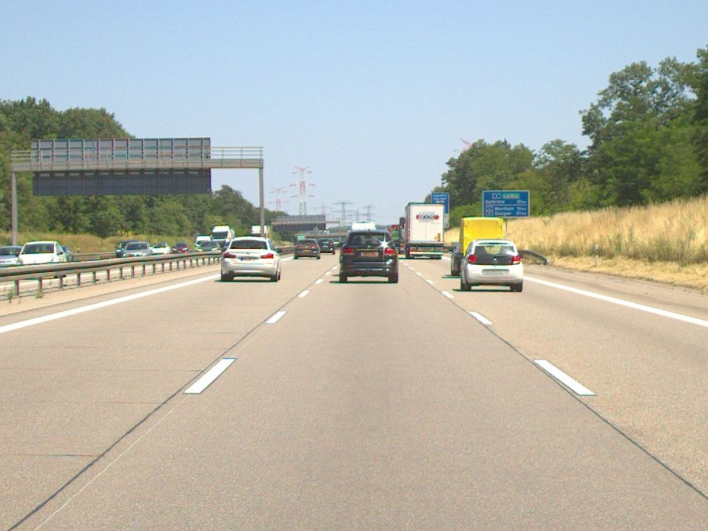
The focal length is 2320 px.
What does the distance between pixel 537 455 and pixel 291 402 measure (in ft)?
16.9

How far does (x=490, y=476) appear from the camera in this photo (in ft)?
47.8

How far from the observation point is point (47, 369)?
83.2ft

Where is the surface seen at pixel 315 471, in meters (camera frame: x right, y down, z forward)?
(-0.24, 1.31, 14.86)

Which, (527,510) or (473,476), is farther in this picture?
(473,476)

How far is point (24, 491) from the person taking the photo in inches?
534

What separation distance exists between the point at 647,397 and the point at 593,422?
2.92m

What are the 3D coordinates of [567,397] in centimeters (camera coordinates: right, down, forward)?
(200, 122, 2175)

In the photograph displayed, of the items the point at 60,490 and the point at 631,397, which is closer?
the point at 60,490

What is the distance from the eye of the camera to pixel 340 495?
13.5 m

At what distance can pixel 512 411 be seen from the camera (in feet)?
64.9

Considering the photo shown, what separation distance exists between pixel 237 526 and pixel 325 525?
46cm

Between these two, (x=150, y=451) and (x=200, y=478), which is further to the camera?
(x=150, y=451)

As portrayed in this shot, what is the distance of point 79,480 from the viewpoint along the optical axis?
1415 centimetres

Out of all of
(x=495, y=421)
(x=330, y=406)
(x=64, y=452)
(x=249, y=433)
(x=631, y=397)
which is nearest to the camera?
(x=64, y=452)

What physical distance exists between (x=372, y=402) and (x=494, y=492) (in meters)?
7.42

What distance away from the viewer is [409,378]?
2423 cm

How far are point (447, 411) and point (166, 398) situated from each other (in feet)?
8.85

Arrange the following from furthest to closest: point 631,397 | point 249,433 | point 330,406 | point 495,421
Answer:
point 631,397
point 330,406
point 495,421
point 249,433

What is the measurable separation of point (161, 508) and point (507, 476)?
2.66 meters

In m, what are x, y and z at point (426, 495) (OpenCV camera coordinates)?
(0.42, 1.32, 13.46)

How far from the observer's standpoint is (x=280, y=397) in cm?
2111

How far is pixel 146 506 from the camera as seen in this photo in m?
12.8
